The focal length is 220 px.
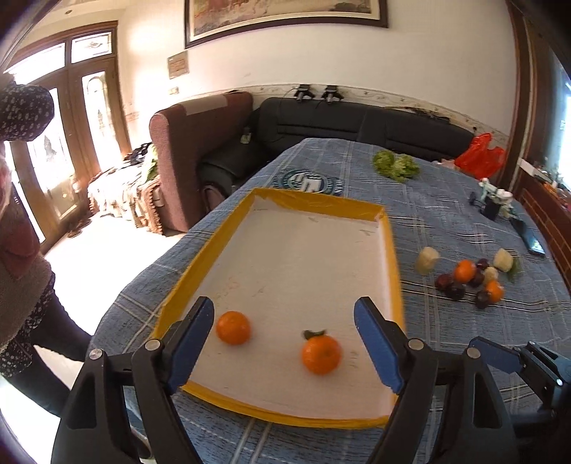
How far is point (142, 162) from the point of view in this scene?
1.753 m

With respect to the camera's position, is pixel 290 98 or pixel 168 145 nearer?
pixel 168 145

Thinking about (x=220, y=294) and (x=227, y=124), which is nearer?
(x=220, y=294)

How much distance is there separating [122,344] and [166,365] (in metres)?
0.198

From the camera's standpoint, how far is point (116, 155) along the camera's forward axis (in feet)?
7.214

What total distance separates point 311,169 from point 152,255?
4.368 ft

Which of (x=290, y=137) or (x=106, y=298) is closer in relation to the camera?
(x=106, y=298)

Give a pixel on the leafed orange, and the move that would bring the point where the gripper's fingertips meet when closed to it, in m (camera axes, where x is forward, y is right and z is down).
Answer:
(320, 353), offset (0.034, 0.030, 0.060)

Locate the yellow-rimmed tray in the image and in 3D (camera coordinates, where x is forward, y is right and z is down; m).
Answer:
[387,250], at (0.273, 0.139, 0.013)

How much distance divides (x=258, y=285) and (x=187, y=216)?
132.1 cm

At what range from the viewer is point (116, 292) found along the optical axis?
1087 mm

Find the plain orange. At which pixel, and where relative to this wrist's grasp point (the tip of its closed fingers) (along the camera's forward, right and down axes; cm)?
[233,327], offset (5.9, -4.7, 4.7)

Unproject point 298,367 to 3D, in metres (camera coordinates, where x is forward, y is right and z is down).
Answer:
(0.182, 0.013, 0.120)

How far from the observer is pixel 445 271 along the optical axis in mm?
270

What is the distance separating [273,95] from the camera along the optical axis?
1580 mm

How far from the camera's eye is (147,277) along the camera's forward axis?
0.253 metres

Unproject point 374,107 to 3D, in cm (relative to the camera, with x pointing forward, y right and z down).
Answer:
(126.5, 64.6, -94.5)

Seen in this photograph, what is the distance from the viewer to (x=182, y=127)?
1057 mm

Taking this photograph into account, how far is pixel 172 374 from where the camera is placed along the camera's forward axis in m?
0.059

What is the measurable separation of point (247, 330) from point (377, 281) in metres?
0.171
